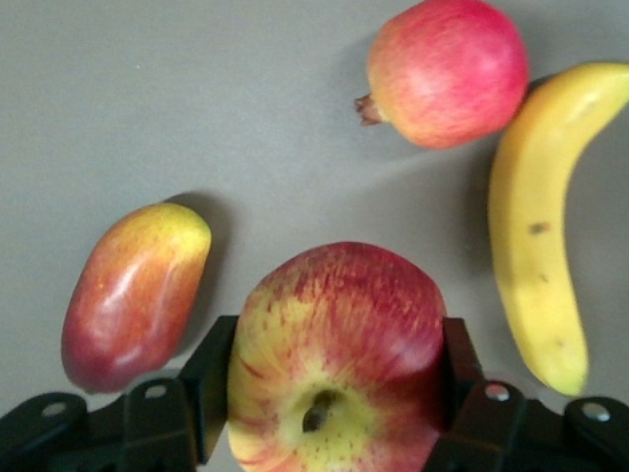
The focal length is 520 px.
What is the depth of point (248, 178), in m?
0.32
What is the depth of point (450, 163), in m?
0.30
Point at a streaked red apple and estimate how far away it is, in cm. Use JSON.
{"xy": [336, 363], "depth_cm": 13.0}
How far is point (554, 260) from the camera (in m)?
0.27
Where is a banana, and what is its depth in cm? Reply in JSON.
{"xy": [565, 112], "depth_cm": 26.0}
